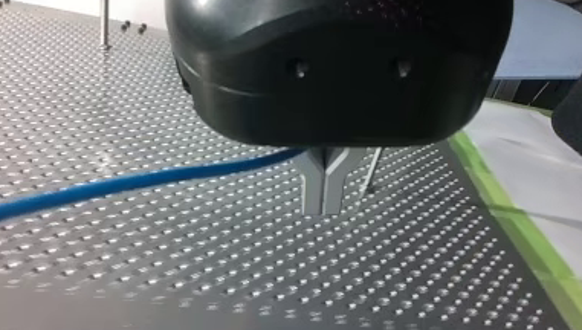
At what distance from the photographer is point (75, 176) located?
1.447 ft

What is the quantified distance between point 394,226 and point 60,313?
31.8 centimetres

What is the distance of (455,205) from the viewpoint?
55.2 centimetres

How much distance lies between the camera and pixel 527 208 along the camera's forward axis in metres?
0.586

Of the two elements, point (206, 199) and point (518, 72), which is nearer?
point (206, 199)

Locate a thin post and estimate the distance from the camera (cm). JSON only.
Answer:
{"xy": [371, 170], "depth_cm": 53.0}

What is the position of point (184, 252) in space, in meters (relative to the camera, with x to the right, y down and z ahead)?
(-0.090, 0.074, 0.386)

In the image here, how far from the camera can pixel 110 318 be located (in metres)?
0.314

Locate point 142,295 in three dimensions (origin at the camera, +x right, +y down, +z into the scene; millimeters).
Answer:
(-108, 96, 337)

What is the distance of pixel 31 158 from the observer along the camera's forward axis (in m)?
0.451

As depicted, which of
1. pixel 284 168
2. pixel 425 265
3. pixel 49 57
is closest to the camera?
pixel 425 265

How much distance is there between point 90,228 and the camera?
0.385 metres

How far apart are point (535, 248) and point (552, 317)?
108 millimetres

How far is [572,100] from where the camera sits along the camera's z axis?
0.941 m

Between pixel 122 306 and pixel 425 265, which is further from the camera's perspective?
pixel 425 265

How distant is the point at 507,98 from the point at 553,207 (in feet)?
3.259

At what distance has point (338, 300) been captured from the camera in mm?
375

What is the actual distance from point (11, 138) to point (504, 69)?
35.93 inches
